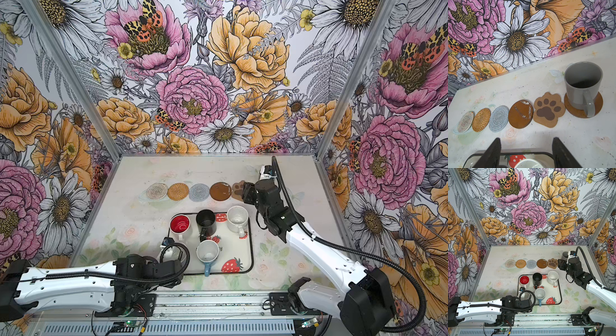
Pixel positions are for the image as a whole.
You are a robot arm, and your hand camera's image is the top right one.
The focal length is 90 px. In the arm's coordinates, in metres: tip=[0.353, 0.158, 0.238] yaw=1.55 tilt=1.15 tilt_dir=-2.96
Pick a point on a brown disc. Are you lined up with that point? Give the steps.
Brown disc: pixel (599, 102)
Spot straight below the gripper: (559, 156)
Offset right in the image ≈ 0.145 m
Offset up in the image ≈ 0.124 m
Image right, in the arm's axes = (cos(yaw), sin(yaw)) = (cos(1.55), sin(1.55)) = (0.021, 1.000)
Image up, in the arm's axes = (-sin(yaw), cos(yaw)) = (-1.000, 0.021)
Move = offset right · image right + offset up · image up = 0.145 · (0.021, 1.000) + 0.124 · (-1.000, 0.021) = (-0.121, 0.148) m
New position = tip + move = (0.353, 0.158) + (-0.121, 0.148) = (0.232, 0.306) m
Distance to move = √((-0.121)² + 0.148²) = 0.191 m
Lined up (within 0.02 m)? 0.191 ≥ 0.02, so no
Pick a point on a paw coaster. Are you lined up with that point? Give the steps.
Paw coaster: pixel (548, 110)
Spot straight below the gripper: (559, 156)
Offset right in the image ≈ -0.010 m
Offset up in the image ≈ 0.130 m
Image right, in the arm's axes = (cos(yaw), sin(yaw)) = (cos(1.55), sin(1.55)) = (0.021, 1.000)
Image up, in the arm's axes = (-sin(yaw), cos(yaw)) = (-1.000, 0.021)
Move = offset right · image right + offset up · image up = -0.010 · (0.021, 1.000) + 0.130 · (-1.000, 0.021) = (-0.130, -0.007) m
New position = tip + move = (0.353, 0.158) + (-0.130, -0.007) = (0.223, 0.151) m
Distance to move = √((-0.130)² + (-0.007)²) = 0.130 m
Lined up (within 0.02 m)? 0.130 ≥ 0.02, so no
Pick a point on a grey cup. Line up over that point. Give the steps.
Grey cup: pixel (582, 90)
Spot straight below the gripper: (559, 156)
Offset right in the image ≈ 0.090 m
Offset up in the image ≈ 0.105 m
Image right, in the arm's axes = (cos(yaw), sin(yaw)) = (cos(1.55), sin(1.55)) = (0.021, 1.000)
Image up, in the arm's axes = (-sin(yaw), cos(yaw)) = (-1.000, 0.021)
Move = offset right · image right + offset up · image up = 0.090 · (0.021, 1.000) + 0.105 · (-1.000, 0.021) = (-0.103, 0.092) m
New position = tip + move = (0.353, 0.158) + (-0.103, 0.092) = (0.250, 0.250) m
Distance to move = √((-0.103)² + 0.092²) = 0.138 m
Lined up already (within 0.02 m)? 0.138 ≥ 0.02, so no
